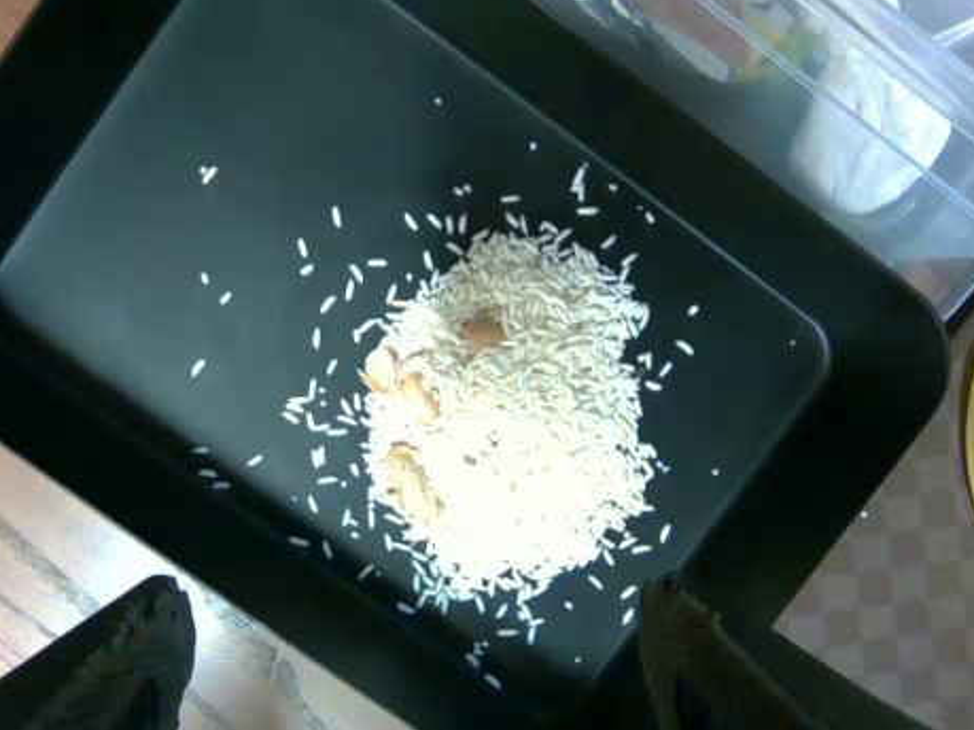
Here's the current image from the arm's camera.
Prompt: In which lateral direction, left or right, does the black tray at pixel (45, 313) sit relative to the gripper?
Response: Left.

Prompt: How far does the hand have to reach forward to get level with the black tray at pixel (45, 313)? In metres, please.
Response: 0.141m.

